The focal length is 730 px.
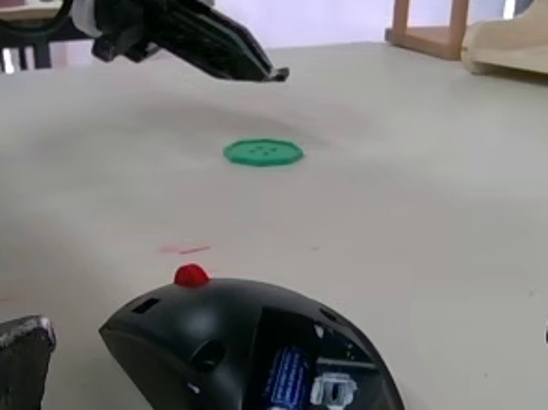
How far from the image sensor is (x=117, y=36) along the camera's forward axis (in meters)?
0.47

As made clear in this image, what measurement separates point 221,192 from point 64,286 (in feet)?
0.42

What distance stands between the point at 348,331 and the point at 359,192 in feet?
0.65

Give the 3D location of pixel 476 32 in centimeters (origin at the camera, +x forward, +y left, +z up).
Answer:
(72.3, -19.2, 16.3)

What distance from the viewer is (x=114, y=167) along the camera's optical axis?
422mm

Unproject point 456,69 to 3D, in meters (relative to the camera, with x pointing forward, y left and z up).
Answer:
(0.755, -0.181, 0.135)

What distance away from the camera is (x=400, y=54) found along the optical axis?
2.749ft

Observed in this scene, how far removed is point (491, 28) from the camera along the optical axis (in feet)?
2.39

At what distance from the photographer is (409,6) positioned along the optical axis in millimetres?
897

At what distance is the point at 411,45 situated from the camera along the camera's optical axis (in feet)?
2.83

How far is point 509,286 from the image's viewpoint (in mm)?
292

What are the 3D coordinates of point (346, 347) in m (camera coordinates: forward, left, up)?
(0.202, -0.020, -0.040)

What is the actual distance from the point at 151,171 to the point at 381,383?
0.842 feet

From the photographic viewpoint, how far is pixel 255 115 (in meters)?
0.54

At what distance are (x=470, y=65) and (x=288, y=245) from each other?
467mm

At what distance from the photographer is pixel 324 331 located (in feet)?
0.67

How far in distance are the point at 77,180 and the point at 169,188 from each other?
0.05 metres

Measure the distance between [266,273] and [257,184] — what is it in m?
0.12
